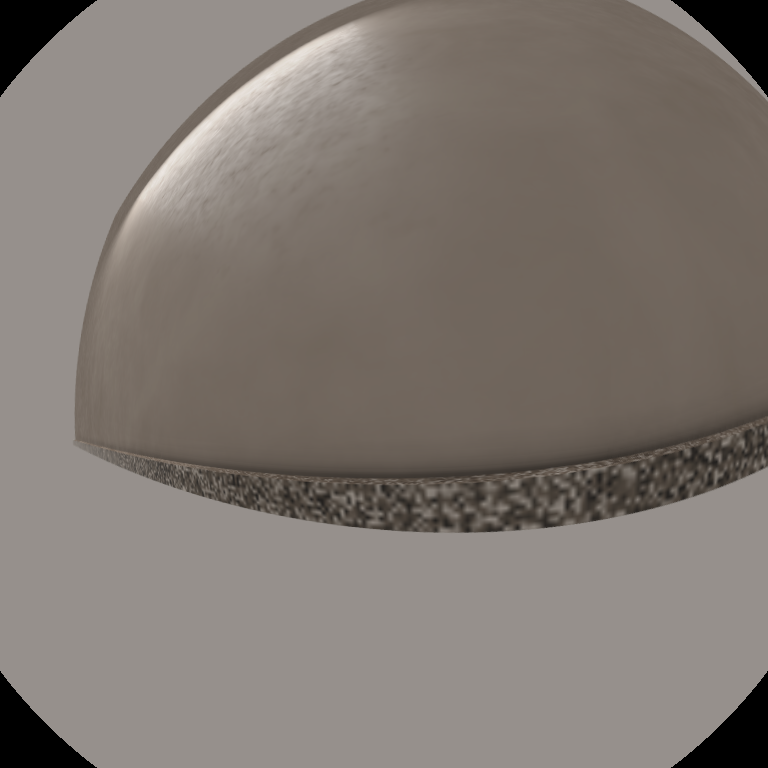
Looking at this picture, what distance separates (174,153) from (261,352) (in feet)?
6.126

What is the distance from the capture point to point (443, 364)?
29.5 centimetres

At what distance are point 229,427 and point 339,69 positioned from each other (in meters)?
0.976

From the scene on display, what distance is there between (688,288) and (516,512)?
31.5cm

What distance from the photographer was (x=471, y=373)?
28.2 centimetres

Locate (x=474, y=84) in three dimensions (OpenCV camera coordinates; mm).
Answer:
(163, -538, 298)

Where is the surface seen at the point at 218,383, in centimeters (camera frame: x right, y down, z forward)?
(-29.0, -0.1, 45.0)

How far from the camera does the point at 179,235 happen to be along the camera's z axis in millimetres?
639

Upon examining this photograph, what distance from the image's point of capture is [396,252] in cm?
32.9

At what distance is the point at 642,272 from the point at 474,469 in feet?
0.942

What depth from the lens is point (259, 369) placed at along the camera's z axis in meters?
0.406

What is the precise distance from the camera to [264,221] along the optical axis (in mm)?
448

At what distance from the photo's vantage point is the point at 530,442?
0.826 ft

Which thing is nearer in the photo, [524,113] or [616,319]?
[616,319]

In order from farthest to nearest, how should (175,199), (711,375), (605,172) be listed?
(175,199) > (605,172) > (711,375)

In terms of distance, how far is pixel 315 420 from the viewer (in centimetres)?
35.4

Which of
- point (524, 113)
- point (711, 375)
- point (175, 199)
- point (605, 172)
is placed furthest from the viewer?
point (175, 199)

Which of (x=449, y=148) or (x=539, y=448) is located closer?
(x=539, y=448)

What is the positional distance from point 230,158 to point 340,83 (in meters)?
0.386

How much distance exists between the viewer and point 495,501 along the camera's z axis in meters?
0.233

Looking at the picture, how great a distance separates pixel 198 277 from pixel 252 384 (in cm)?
34.9

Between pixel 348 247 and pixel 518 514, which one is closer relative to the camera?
pixel 518 514

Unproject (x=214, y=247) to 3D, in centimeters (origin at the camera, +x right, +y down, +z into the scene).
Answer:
(-37.8, -30.4, 51.8)
